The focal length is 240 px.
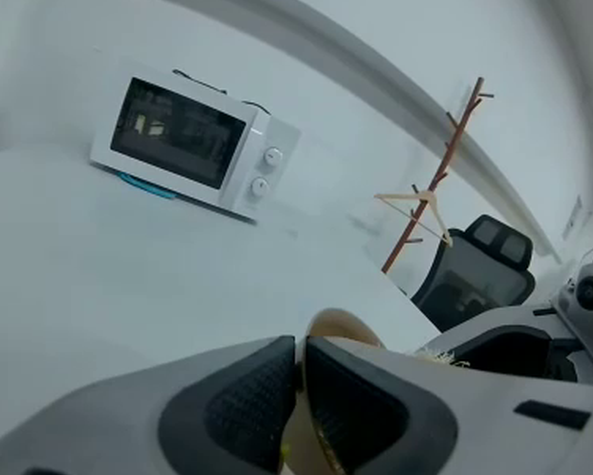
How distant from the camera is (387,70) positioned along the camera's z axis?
33.50 inches

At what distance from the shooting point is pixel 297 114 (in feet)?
3.06

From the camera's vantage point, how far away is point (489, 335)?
0.11 meters

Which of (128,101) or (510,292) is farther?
(510,292)

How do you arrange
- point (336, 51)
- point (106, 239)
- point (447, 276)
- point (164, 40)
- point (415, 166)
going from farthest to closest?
1. point (415, 166)
2. point (447, 276)
3. point (336, 51)
4. point (164, 40)
5. point (106, 239)

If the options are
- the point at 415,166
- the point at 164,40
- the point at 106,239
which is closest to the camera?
the point at 106,239

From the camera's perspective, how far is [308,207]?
1132mm

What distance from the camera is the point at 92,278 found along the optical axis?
0.21 meters

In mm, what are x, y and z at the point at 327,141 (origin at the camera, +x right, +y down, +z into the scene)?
(139, -434, 1014)

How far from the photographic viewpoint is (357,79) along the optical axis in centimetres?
92.1

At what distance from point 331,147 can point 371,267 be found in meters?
0.61

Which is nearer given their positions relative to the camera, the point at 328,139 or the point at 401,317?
the point at 401,317

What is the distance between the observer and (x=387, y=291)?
22.88 inches

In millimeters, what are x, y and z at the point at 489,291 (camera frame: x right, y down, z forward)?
(916, 271, 945)

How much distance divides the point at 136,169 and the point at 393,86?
43.91 inches

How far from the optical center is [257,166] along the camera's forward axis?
19.73 inches

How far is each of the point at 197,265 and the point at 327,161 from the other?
0.87 metres

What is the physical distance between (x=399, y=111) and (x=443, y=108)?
216 mm

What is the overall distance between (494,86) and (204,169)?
154.9cm

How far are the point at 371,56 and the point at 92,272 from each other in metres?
1.12

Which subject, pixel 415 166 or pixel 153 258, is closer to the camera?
pixel 153 258

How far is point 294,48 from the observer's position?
2.648 feet

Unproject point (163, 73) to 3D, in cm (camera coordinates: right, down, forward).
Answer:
(-27.3, -33.0, 38.2)
